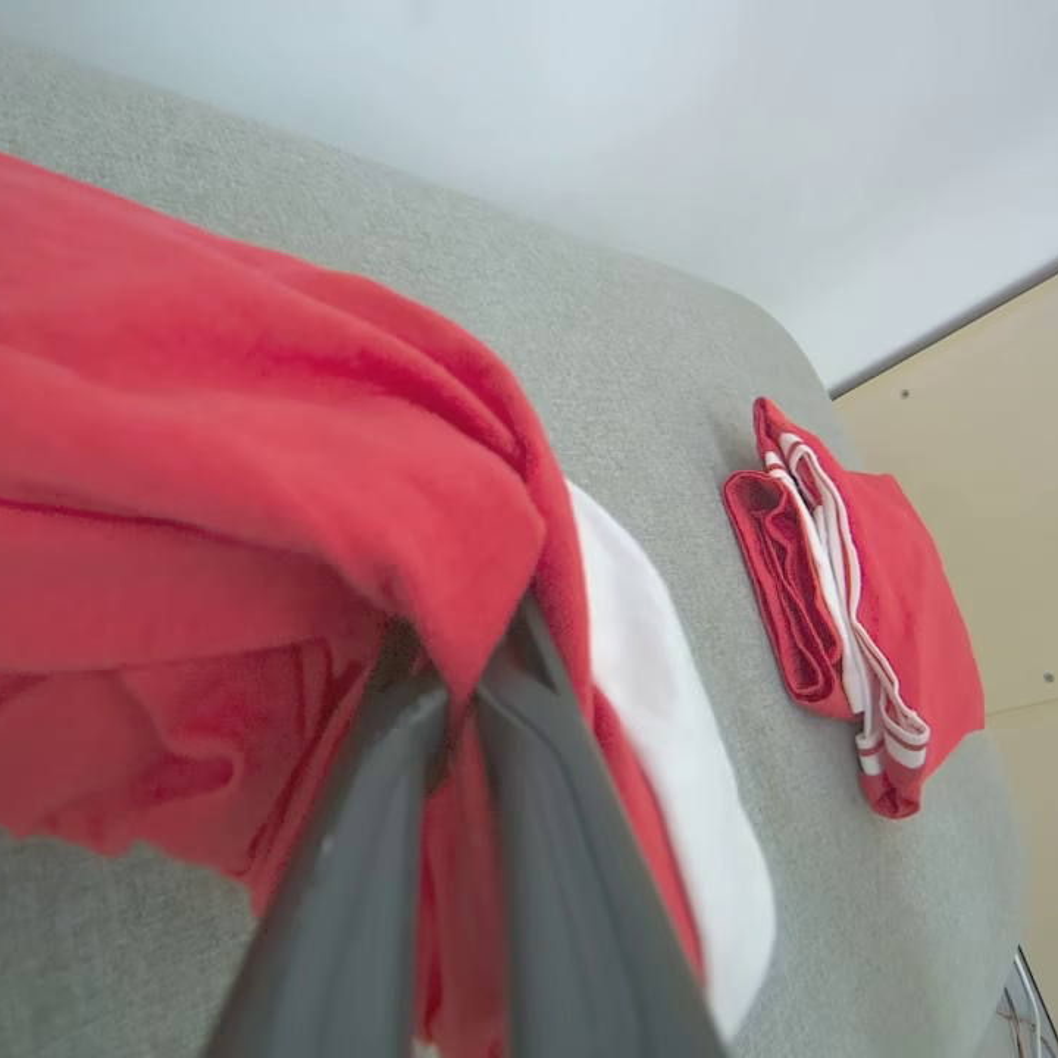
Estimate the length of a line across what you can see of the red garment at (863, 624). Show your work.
Real size ~ 16.8 cm
Edge pixels: (784, 417), (923, 779)
Size in pixels = sqrt((923 - 784)**2 + (779 - 417)**2) = 388 px
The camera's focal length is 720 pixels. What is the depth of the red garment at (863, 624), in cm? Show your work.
Distance = focal length * real size / size in pixels = 720 * 16.8 / 388 = 31.2 cm
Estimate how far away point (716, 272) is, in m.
0.78
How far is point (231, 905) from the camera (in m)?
0.14
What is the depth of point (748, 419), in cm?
40.6
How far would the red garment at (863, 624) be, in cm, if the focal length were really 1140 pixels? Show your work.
Distance = focal length * real size / size in pixels = 1140 * 16.8 / 388 = 49.4 cm
